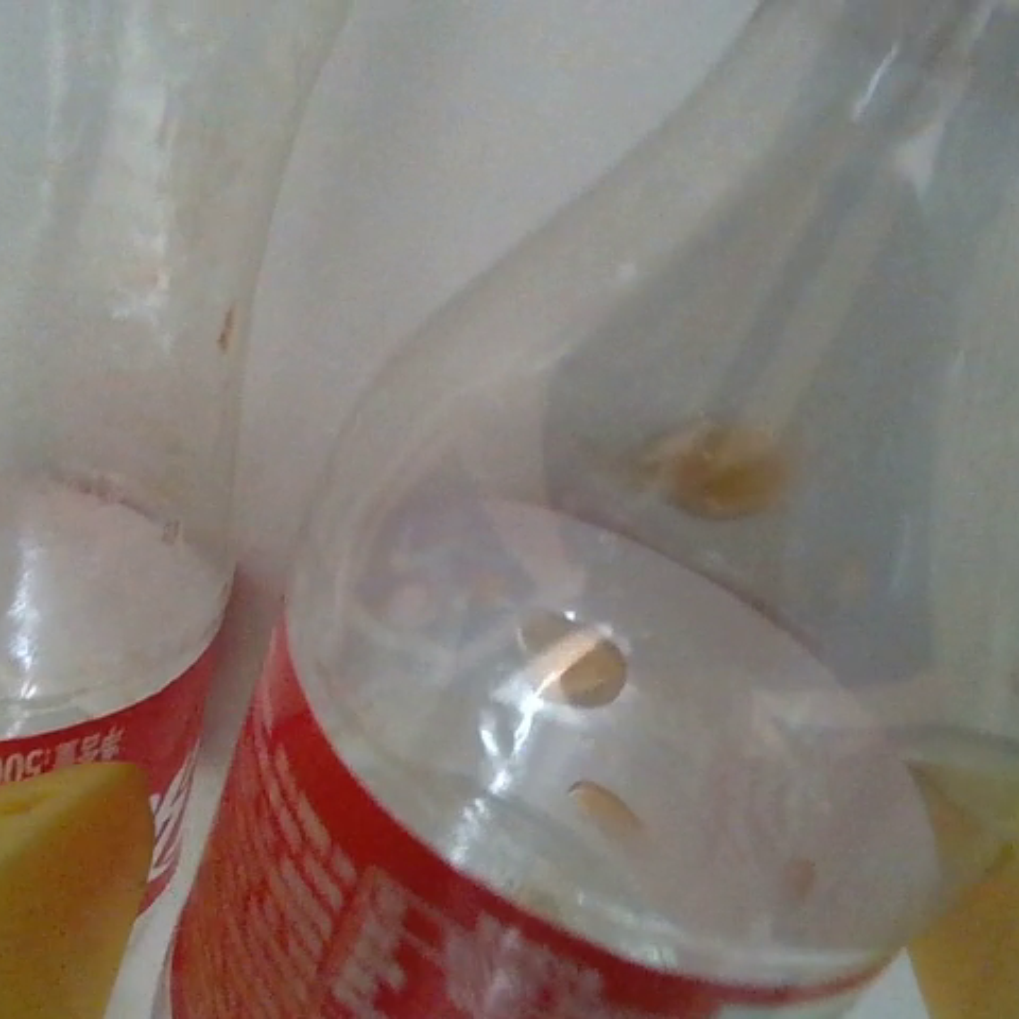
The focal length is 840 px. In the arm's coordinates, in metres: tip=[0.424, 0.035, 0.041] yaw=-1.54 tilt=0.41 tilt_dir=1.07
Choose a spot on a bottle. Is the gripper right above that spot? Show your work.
Bottle: pixel (54, 181)
Where the gripper would land: (517, 807)
Error right in the image ≈ -0.084 m
Error up in the image ≈ 0.072 m
Image right, in the arm's axes = (cos(yaw), sin(yaw)) = (cos(-1.54), sin(-1.54)) = (0.031, -1.000)
Image up, in the arm's axes = (-sin(yaw), cos(yaw)) = (1.000, 0.031)
Move = error right * image right + error up * image up = -0.084 * (0.031, -1.000) + 0.072 * (1.000, 0.031) = (0.069, 0.086) m
New position = tip + move = (0.424, 0.035) + (0.069, 0.086) = (0.493, 0.121) m
Length of the move = sqrt(0.069^2 + 0.086^2) = 0.110 m
Lined up (within 0.02 m)? 0.110 >= 0.02, so no
